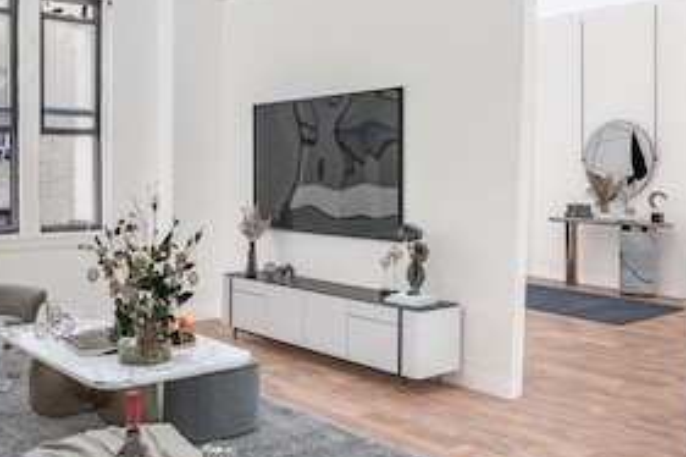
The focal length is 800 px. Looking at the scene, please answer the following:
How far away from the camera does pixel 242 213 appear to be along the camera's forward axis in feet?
21.6

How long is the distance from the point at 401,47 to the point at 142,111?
8.37 feet

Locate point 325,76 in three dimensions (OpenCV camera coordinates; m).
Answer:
(-0.12, -1.10, 5.79)

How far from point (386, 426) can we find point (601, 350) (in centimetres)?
231

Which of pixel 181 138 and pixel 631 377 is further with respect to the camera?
pixel 181 138

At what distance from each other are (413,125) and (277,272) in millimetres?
1617

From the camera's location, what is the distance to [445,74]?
16.1 feet

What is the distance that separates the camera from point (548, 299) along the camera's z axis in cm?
791

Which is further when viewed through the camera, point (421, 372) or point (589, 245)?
point (589, 245)

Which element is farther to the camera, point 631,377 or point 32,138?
point 32,138

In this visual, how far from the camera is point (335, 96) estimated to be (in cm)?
561

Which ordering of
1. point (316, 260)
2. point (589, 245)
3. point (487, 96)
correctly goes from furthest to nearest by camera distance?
point (589, 245) → point (316, 260) → point (487, 96)

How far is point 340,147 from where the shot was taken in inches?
222

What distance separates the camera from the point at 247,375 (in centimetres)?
406

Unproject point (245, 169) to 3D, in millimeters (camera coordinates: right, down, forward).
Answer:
(-802, -491, 6615)

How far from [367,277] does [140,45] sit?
285 centimetres

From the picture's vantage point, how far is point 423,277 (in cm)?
496

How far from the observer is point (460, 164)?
15.9 feet

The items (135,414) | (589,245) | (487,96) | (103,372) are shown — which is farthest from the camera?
(589,245)

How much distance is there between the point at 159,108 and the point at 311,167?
1641 millimetres

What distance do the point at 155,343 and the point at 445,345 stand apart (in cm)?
184

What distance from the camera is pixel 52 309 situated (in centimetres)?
431

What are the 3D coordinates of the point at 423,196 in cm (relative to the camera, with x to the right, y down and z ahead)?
(52, -21, 510)
